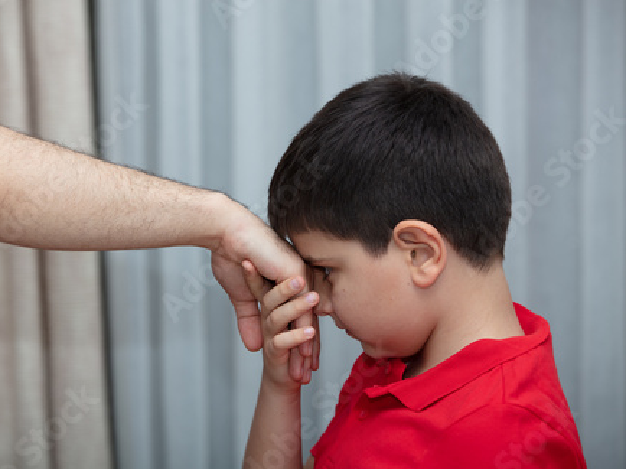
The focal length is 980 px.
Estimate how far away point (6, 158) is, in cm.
84.7
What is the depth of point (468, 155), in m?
0.788
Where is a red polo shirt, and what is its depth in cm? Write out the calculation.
Location: (457, 417)
Edge pixels: (316, 443), (564, 403)
Size in pixels = √((564 - 316)² + (443 - 403)²) = 251 px
Actual size ≈ 19.5 cm
Distance = focal length · actual size / size in pixels = 980 · 19.5 / 251 = 76.1 cm
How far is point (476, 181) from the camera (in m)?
0.788
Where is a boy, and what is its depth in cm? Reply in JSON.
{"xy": [407, 302], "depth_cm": 80.2}
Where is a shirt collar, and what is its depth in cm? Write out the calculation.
Location: (463, 364)
Edge pixels: (369, 397), (547, 326)
Size in pixels = √((547 - 369)² + (397 - 326)²) = 192 px
Actual size ≈ 15.1 cm
Distance = focal length · actual size / size in pixels = 980 · 15.1 / 192 = 77.1 cm
